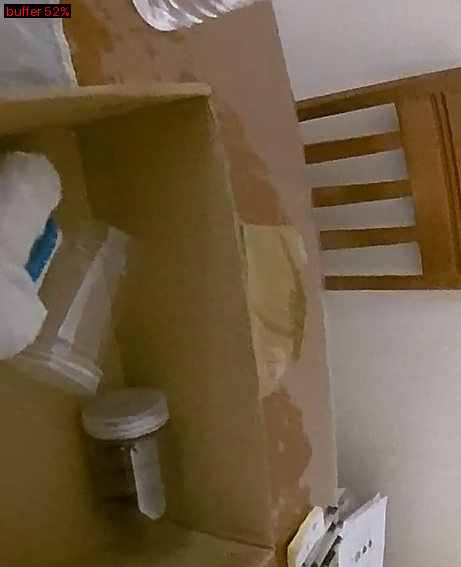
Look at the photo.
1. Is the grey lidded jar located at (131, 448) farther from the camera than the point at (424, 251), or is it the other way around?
Between the grey lidded jar located at (131, 448) and the point at (424, 251), the greater distance from the camera belongs to the point at (424, 251).
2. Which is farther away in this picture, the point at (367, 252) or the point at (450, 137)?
Checking the point at (367, 252) against the point at (450, 137), the farther from the camera turns out to be the point at (367, 252).
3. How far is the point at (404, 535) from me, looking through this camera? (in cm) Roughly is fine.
In this image, the depth of the point at (404, 535) is roughly 128 cm.
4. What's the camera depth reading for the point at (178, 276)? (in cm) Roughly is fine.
The distance from the camera to the point at (178, 276) is 35 cm.
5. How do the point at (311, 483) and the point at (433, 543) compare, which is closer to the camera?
Comparing the point at (311, 483) and the point at (433, 543), the smaller distance from the camera belongs to the point at (311, 483).
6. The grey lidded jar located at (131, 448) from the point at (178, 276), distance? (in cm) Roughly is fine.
The grey lidded jar located at (131, 448) and the point at (178, 276) sit about 10 cm from each other.
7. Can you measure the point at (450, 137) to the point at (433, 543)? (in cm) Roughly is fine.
The estimated distance from the point at (433, 543) to the point at (450, 137) is 86 cm.
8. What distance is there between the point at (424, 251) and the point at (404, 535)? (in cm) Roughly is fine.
A string stretched from the point at (424, 251) to the point at (404, 535) would measure 66 cm.
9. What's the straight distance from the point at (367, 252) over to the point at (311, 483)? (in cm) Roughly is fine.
A string stretched from the point at (367, 252) to the point at (311, 483) would measure 57 cm.
